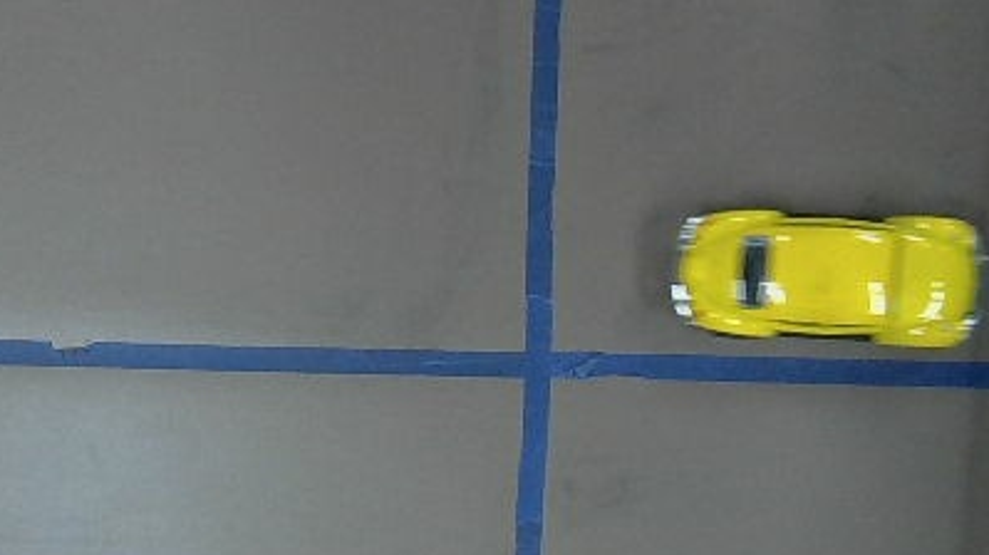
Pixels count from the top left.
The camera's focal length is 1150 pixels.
Input: Hey, how wide's the car?
Output: ~43 millimeters
Input: What's the z-distance of the car from the camera?
Output: ~423 millimeters
Input: Work out how long the car is.
Output: ~108 millimeters
